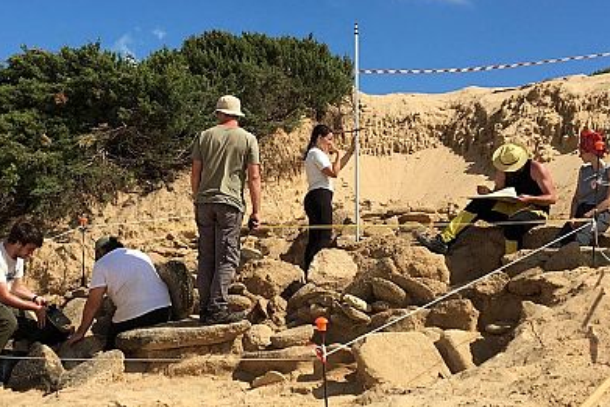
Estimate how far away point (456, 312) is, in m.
5.645
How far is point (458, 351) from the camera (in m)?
5.016
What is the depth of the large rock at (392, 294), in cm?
598.4
